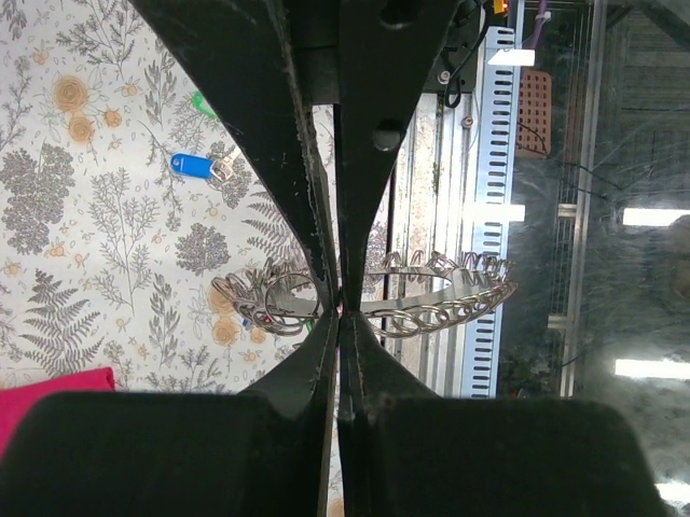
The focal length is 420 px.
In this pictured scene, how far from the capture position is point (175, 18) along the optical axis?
68 millimetres

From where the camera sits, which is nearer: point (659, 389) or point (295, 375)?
point (295, 375)

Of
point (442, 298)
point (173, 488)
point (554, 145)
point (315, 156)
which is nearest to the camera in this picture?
point (173, 488)

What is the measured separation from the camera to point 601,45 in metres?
0.45

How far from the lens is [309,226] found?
12.0 cm

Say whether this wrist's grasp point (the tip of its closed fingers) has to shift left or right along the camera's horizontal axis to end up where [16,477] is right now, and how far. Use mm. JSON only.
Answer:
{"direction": "left", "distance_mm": 20}

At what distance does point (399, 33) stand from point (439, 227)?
405 mm

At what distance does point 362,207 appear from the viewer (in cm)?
11.6

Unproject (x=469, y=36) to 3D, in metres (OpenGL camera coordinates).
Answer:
(0.131, 0.245, -0.446)

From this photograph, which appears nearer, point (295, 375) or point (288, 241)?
point (295, 375)

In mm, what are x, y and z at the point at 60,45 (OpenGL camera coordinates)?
(-322, 246, -466)

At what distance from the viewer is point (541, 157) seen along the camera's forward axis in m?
0.46

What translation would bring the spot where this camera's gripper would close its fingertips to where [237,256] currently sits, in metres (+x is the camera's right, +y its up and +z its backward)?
(-0.121, 0.027, -0.326)

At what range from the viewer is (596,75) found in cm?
45.5

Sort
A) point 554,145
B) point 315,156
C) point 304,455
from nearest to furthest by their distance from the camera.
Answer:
point 304,455 < point 315,156 < point 554,145

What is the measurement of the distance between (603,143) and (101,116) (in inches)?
22.14

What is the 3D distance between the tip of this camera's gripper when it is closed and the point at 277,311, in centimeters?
3.4

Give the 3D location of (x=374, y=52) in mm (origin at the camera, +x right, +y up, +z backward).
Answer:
(5, 40, -78)

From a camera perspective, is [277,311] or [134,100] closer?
[277,311]

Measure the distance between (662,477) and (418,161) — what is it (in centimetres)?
46.0

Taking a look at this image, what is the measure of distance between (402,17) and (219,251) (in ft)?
1.42

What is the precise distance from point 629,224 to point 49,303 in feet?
2.20

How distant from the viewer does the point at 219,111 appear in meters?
0.09

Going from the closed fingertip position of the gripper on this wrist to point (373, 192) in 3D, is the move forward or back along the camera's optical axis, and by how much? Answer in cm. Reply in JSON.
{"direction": "back", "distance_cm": 3.7}

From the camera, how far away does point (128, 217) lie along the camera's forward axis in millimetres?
476

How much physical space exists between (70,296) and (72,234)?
0.07 metres

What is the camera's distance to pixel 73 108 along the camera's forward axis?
470 mm
